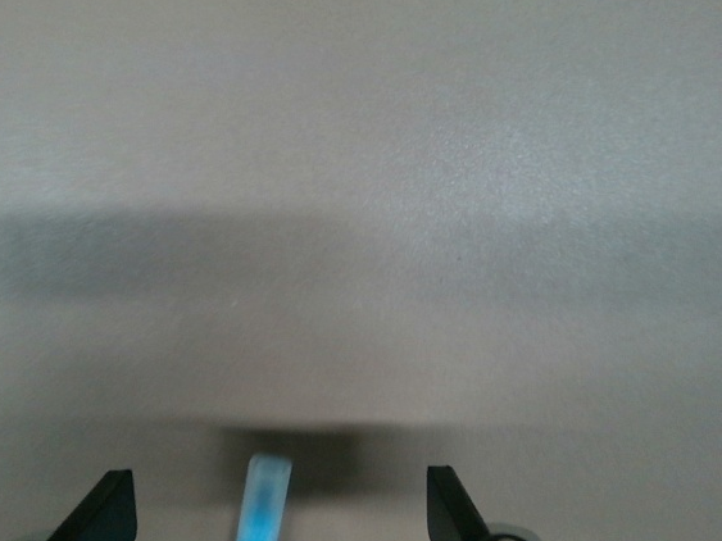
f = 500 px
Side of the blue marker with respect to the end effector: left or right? left
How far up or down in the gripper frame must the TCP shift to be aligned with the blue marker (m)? down: 0.028 metres
